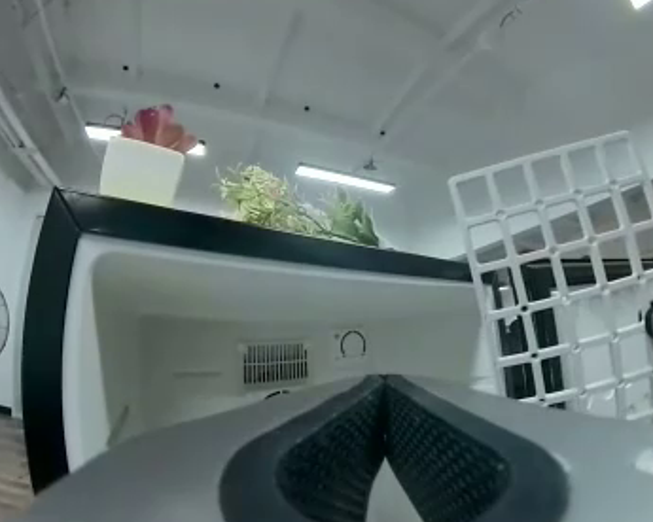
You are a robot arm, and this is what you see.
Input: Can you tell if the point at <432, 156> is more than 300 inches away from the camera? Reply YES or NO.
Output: NO
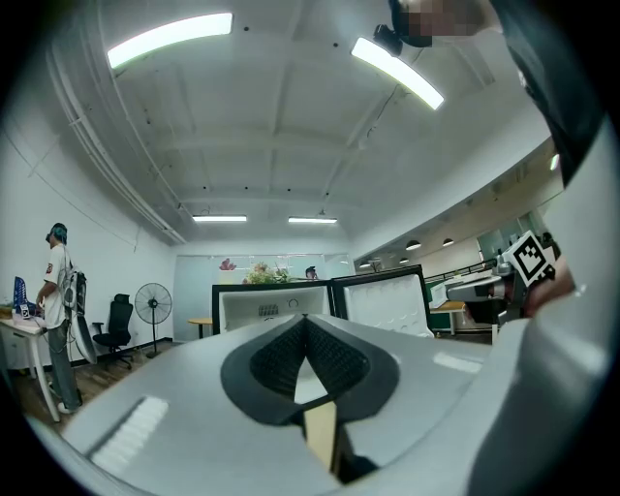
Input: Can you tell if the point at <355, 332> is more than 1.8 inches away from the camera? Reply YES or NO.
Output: YES
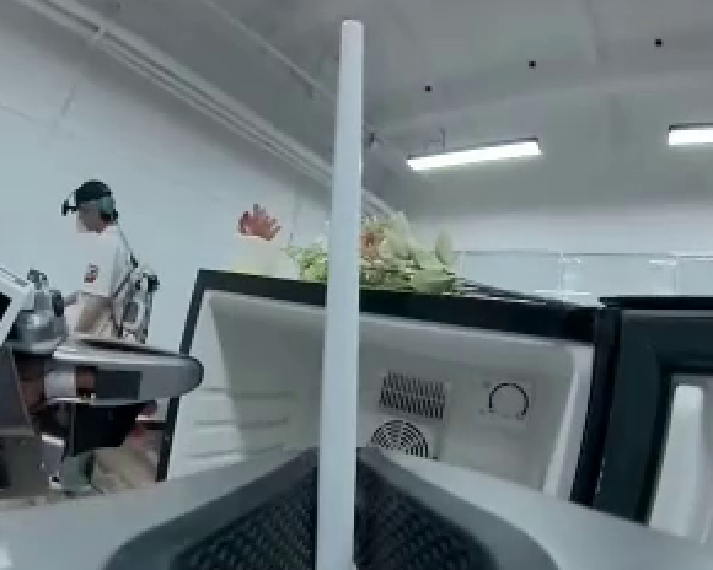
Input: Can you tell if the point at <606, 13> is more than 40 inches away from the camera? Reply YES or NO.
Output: YES
